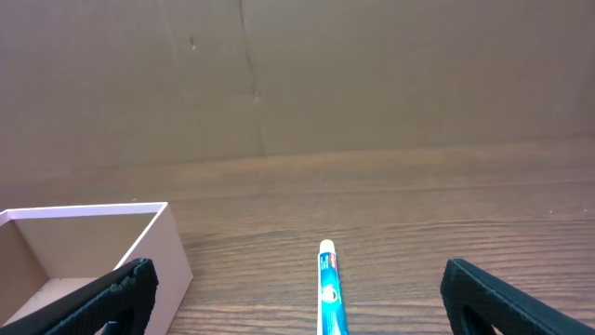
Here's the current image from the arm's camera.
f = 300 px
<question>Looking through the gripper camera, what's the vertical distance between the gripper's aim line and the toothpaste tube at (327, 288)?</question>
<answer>Around 16.1 cm down, I think.</answer>
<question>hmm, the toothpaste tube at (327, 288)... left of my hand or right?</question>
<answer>Pretty sure it's right.</answer>
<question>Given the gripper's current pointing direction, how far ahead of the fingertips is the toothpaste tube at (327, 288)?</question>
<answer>14.7 cm.</answer>
